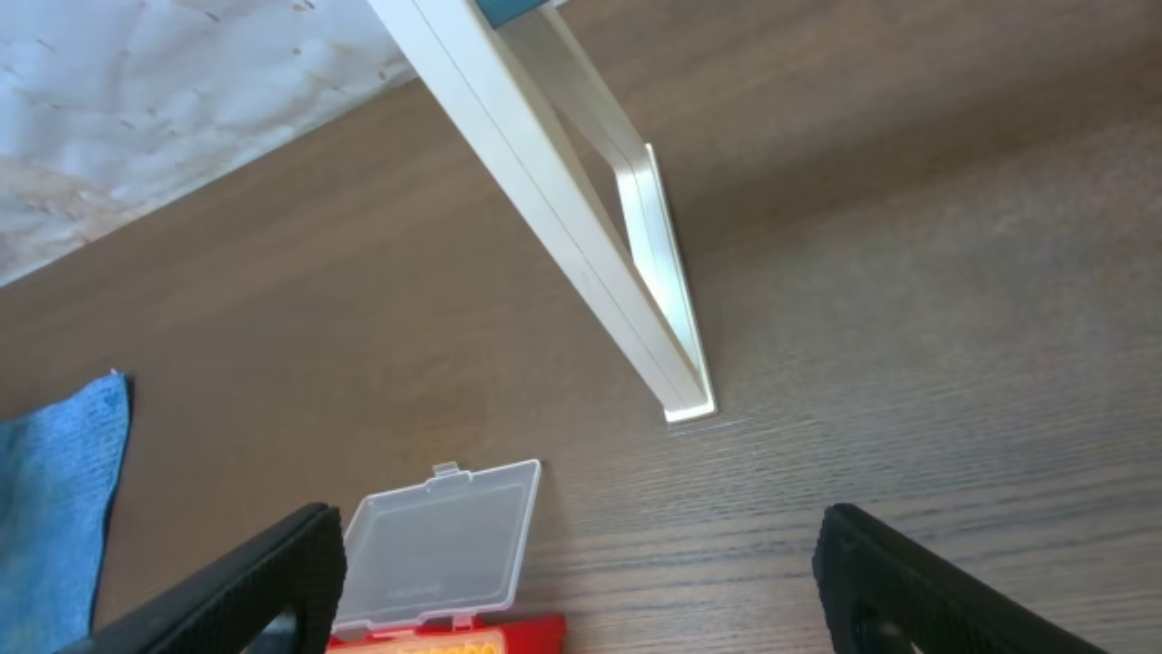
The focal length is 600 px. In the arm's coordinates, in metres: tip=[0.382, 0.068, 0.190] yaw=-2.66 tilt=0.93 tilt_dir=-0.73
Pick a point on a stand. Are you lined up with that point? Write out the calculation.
Stand: at (600, 237)
Spot straight below the gripper: (765, 539)
Gap right in the picture ≈ -0.026 m
Gap up in the picture ≈ 0.091 m
Picture right, in the arm's axes = (cos(yaw), sin(yaw)) = (cos(-2.66), sin(-2.66)) = (-0.886, -0.463)
Picture up, in the arm's axes = (-sin(yaw), cos(yaw)) = (0.463, -0.886)
Move = gap right × picture right + gap up × picture up = -0.026 × (-0.886, -0.463) + 0.091 × (0.463, -0.886) = (0.065, -0.069) m
New position = tip + move = (0.382, 0.068) + (0.065, -0.069) = (0.447, -0.001) m
Length of the move = √(0.065² + (-0.069)²) = 0.095 m
Lined up (within 0.02 m)? 0.095 ≥ 0.02, so no
